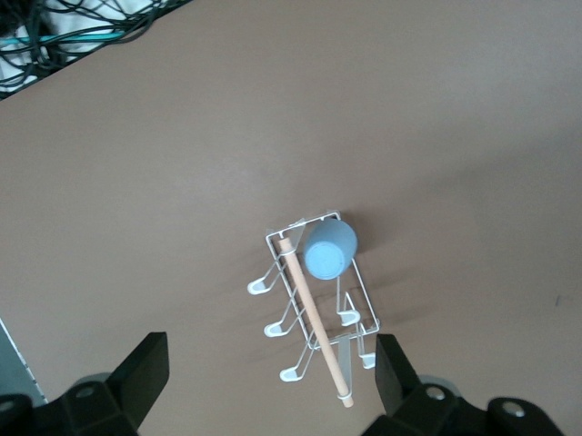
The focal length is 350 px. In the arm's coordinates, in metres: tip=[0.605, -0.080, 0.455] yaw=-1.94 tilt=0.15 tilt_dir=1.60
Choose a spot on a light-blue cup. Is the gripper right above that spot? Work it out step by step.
Light-blue cup: at (332, 241)
Spot straight below the gripper: (320, 231)
Gap right in the image: about 0.018 m
Gap up in the image: about -0.008 m
Image right, in the arm's axes = (cos(yaw), sin(yaw)) = (cos(-1.94), sin(-1.94)) = (-0.361, -0.933)
Image up, in the arm's axes = (-sin(yaw), cos(yaw)) = (0.933, -0.361)
Move = gap right * image right + gap up * image up = 0.018 * (-0.361, -0.933) + (-0.008) * (0.933, -0.361) = (-0.014, -0.014) m
Target = tip + move = (0.605, -0.080) + (-0.014, -0.014) = (0.591, -0.094) m
Distance to move = sqrt((-0.014)^2 + (-0.014)^2) = 0.01980 m
Lined up (within 0.02 m)? 0.01980 < 0.02, so yes
